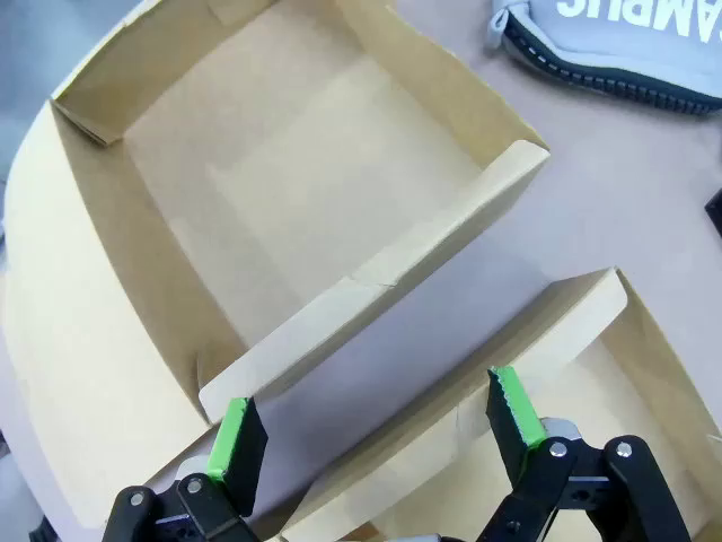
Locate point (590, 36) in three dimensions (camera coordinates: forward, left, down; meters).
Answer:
(0.232, -0.170, -0.178)

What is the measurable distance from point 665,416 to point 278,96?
12.95 inches

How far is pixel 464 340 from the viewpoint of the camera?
23.3 centimetres

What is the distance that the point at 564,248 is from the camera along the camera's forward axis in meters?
0.23

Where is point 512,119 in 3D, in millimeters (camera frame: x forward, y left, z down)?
(169, -69, -72)

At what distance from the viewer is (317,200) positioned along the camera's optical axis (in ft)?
0.83

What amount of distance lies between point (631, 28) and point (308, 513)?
38.4 cm

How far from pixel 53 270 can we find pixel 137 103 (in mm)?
149

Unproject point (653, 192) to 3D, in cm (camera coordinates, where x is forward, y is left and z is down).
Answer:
(22.3, -19.8, -5.7)

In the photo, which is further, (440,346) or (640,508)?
(440,346)

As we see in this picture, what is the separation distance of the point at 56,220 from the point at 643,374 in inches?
13.69

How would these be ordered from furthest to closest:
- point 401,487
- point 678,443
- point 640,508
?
point 678,443 → point 401,487 → point 640,508

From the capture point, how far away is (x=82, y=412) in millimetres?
183

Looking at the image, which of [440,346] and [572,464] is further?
[440,346]

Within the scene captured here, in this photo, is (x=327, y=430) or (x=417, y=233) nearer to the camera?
(x=417, y=233)

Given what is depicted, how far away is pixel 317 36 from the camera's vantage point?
262 mm

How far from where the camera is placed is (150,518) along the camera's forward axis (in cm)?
7.9

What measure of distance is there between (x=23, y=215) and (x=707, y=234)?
18.39 inches

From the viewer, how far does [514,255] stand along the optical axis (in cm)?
23.3

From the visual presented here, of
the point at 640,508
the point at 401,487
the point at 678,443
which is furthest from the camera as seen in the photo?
the point at 678,443

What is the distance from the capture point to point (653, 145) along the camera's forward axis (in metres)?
0.22

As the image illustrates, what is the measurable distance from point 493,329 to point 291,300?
123 mm

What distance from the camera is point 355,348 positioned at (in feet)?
0.79
